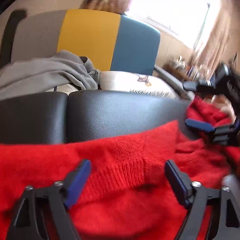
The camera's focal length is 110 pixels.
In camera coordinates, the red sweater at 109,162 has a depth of 12.2 centimetres.
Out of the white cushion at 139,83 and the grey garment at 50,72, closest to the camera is the grey garment.
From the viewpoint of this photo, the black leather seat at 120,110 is 25.5 centimetres away.
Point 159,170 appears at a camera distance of 12.2 centimetres.
